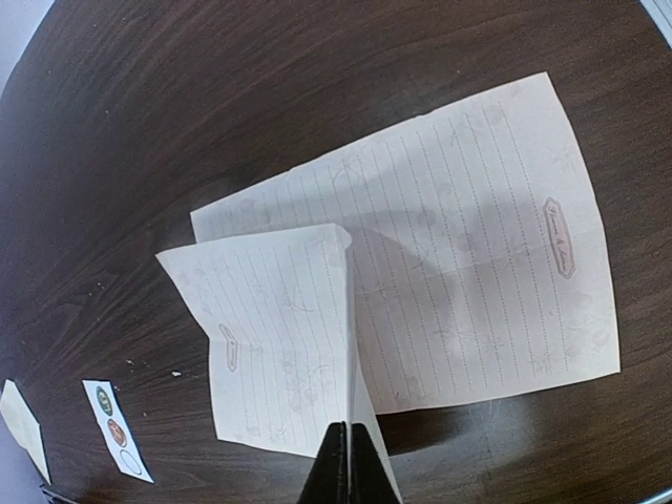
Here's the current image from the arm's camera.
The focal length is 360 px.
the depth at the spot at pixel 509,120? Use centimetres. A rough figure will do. 14 centimetres
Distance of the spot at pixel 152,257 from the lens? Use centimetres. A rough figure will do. 23 centimetres
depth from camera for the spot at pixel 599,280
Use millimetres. 132 millimetres
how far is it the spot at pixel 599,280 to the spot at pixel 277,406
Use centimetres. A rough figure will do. 19 centimetres
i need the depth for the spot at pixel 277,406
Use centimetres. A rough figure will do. 20 centimetres
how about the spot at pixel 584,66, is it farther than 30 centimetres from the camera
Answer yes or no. no
